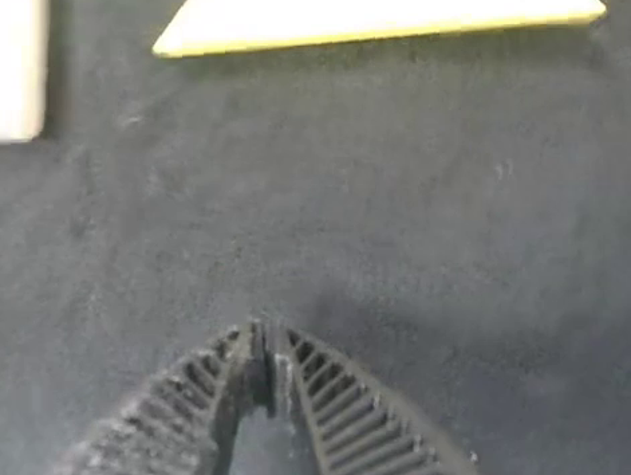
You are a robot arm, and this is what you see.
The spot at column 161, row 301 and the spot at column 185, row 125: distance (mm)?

~43 mm

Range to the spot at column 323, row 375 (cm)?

The camera is 11.1 cm from the spot at column 323, row 375.

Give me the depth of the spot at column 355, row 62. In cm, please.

I'd say 15.0 cm.

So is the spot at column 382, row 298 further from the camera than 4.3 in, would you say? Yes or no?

Yes

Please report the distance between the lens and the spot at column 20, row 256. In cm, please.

Roughly 14.7 cm from the viewpoint.

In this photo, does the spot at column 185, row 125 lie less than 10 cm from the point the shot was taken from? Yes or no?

No

